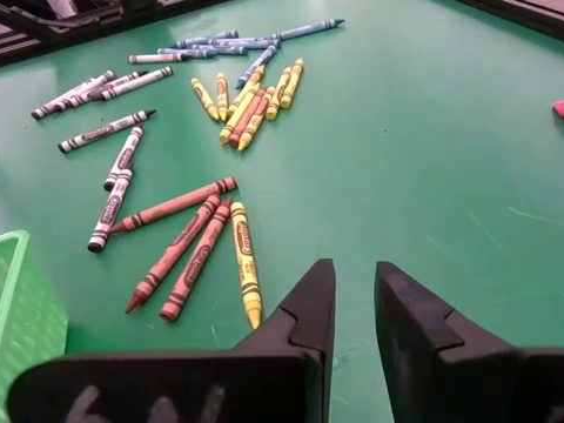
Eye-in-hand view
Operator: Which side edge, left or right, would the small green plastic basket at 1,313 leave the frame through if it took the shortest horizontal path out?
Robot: Left.
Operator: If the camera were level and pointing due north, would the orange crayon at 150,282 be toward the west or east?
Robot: West.
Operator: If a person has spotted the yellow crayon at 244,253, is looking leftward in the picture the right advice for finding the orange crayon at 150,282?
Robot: Yes.
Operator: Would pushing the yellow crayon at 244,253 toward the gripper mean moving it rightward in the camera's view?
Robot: Yes.
